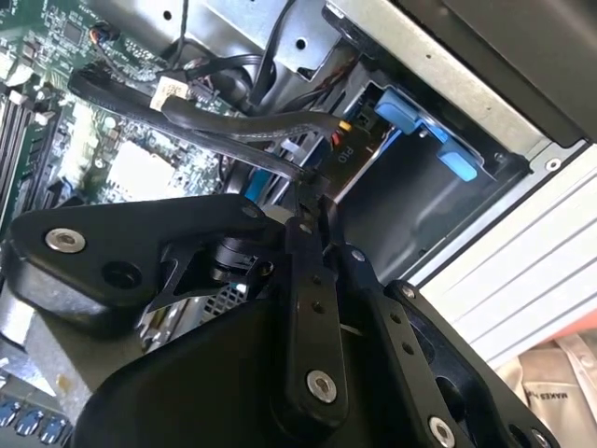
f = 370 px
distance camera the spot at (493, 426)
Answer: Around 7.8 centimetres.
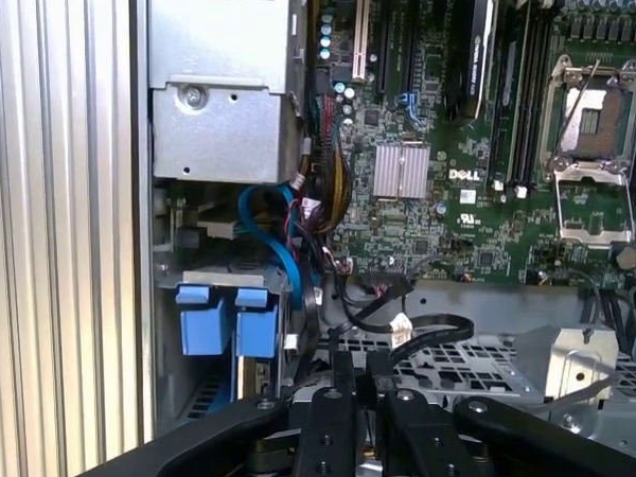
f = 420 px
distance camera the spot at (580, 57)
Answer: Around 33.0 centimetres.
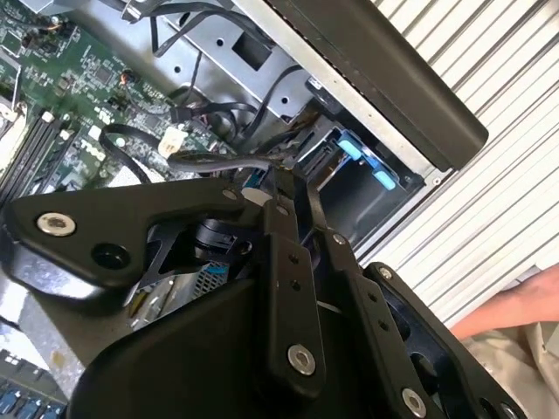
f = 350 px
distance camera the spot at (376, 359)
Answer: Around 7.3 centimetres.
